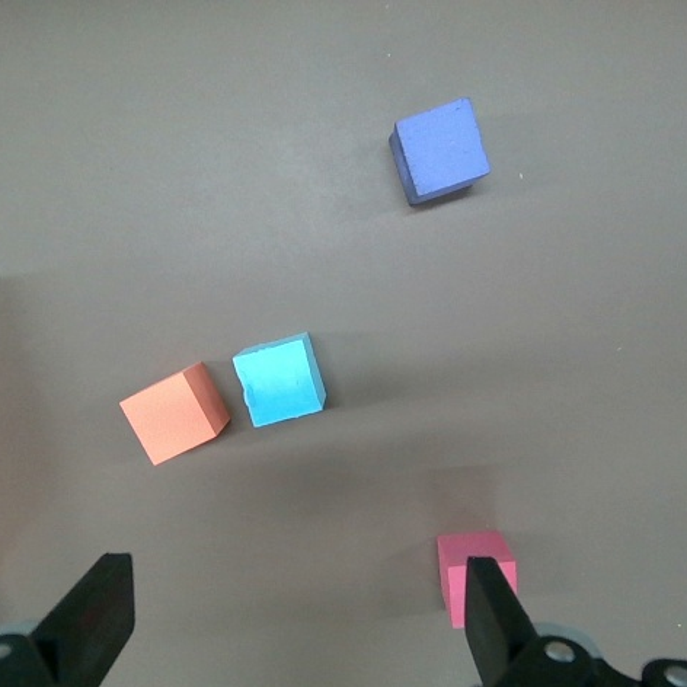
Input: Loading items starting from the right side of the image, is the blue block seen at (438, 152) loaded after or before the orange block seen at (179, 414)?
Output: before
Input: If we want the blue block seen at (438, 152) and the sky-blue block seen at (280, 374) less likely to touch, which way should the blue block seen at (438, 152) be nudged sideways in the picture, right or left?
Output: right
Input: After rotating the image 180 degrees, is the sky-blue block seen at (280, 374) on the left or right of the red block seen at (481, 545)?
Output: right
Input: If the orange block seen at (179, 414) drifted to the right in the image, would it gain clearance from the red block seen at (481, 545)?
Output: no
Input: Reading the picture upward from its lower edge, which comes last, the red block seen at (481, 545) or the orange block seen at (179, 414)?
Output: the orange block
